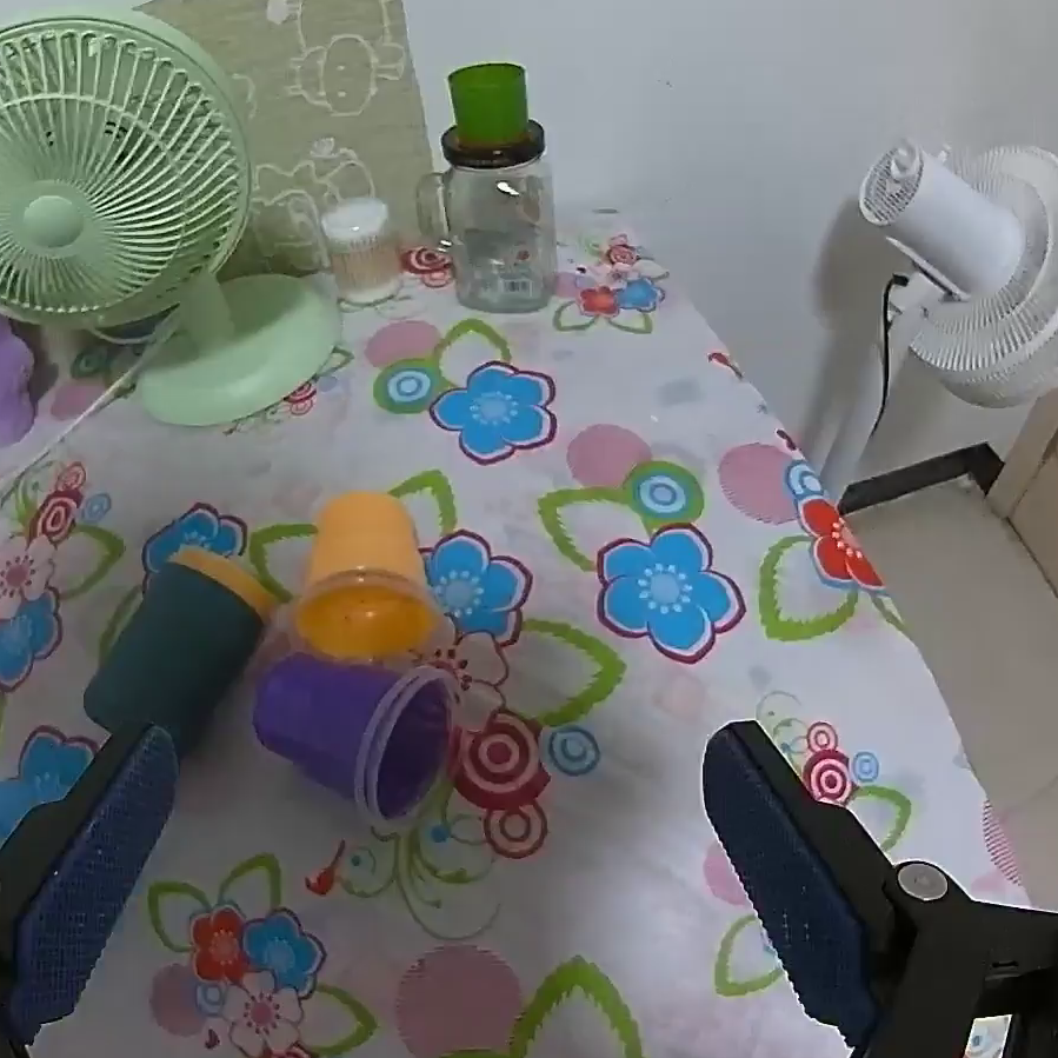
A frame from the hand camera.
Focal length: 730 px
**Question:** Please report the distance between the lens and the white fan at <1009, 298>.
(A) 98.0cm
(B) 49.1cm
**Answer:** B

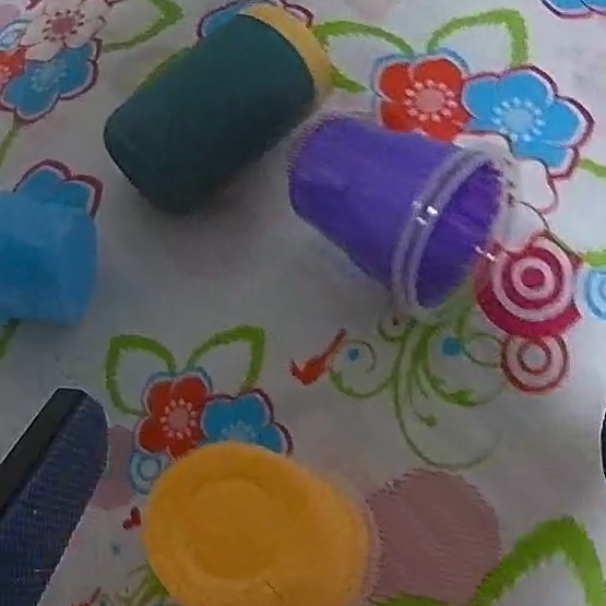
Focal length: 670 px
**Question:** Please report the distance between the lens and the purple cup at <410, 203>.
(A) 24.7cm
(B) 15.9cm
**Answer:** A

